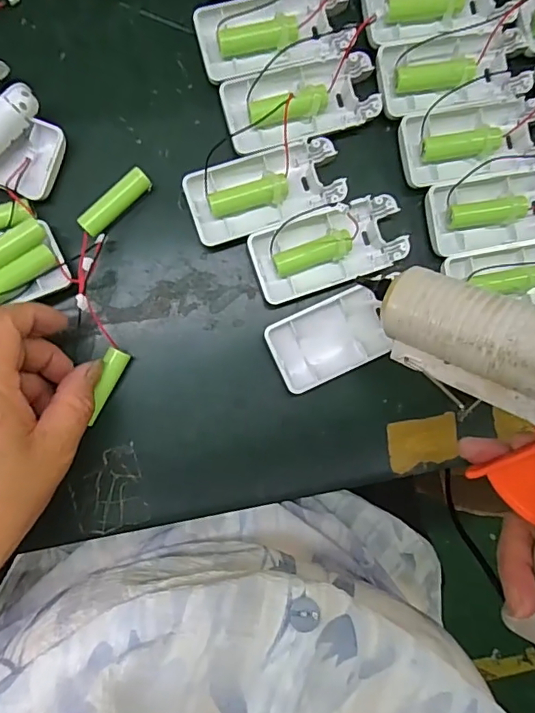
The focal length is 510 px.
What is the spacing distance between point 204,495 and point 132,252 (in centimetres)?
15.9

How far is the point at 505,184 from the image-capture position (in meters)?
0.320

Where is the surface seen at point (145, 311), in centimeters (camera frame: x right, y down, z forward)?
(-7.6, -2.8, 31.8)

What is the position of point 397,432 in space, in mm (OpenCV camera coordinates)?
(83, 49, 328)

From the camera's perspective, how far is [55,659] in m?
0.197

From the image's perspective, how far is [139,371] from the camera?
0.319 meters

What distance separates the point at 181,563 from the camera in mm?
268

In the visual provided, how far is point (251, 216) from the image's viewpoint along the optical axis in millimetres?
324

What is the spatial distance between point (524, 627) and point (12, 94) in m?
0.400

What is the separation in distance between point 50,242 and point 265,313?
0.441ft

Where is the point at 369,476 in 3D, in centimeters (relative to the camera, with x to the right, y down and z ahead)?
(6.5, 7.7, 32.6)

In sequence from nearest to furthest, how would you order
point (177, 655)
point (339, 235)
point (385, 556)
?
point (177, 655), point (339, 235), point (385, 556)

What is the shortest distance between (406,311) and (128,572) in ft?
0.624

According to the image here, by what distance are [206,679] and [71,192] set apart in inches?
10.81

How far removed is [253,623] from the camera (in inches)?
7.92

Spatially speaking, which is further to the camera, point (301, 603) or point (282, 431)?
point (282, 431)

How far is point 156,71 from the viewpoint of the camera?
31.9cm

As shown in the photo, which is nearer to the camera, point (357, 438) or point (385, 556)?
point (357, 438)

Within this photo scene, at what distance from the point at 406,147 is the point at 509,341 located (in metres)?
0.155

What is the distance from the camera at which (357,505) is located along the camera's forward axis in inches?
15.40

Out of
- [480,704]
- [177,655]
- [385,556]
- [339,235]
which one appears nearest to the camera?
[177,655]

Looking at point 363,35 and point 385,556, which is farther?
point 385,556

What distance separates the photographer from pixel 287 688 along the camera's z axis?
20.0 centimetres
